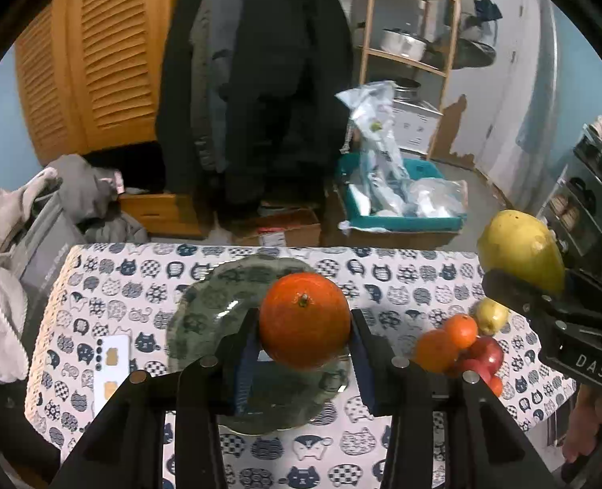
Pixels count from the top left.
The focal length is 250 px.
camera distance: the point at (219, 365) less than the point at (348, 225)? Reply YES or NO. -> YES.
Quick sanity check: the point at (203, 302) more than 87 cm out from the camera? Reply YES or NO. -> NO.
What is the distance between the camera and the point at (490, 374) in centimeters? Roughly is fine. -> 25 cm.
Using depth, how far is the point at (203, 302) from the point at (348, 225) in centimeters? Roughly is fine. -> 36 cm.
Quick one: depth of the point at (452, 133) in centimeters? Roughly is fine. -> 143 cm.
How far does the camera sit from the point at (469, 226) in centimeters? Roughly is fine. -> 114 cm.
